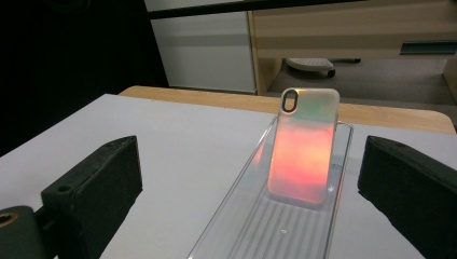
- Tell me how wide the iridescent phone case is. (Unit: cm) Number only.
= 7.0
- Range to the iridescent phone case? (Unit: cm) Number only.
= 29.3
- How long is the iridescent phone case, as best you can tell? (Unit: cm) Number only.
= 14.8
